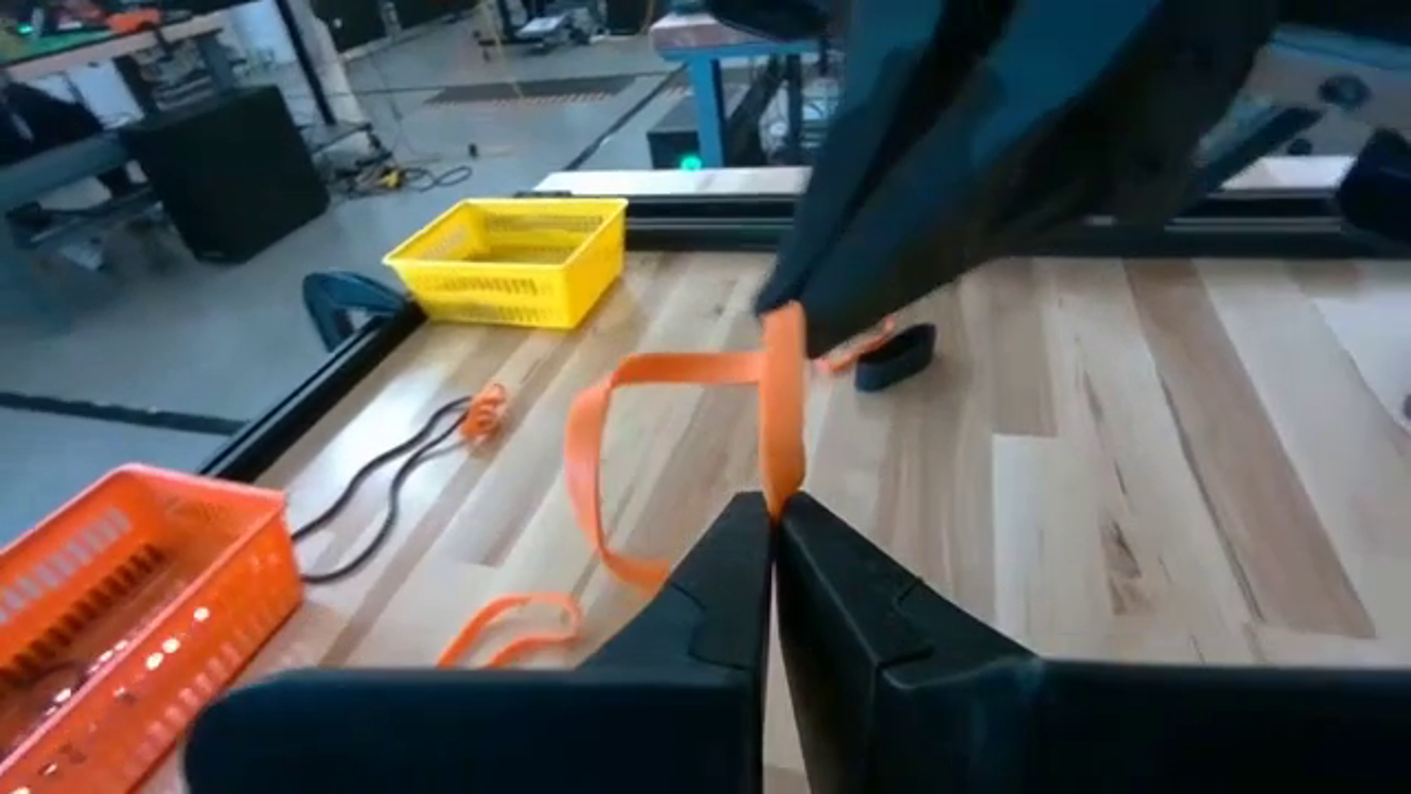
Can I get the width of the yellow basket at pixel column 525, row 234 (mm)? Number only.
169
How do the yellow basket at pixel column 525, row 234 and the orange basket at pixel column 148, row 581 compare, which is closer to the camera?
orange basket
